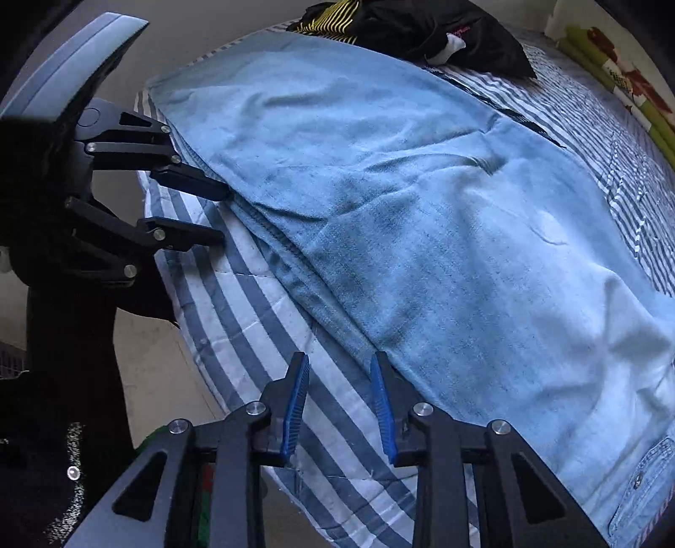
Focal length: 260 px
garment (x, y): (422,232)
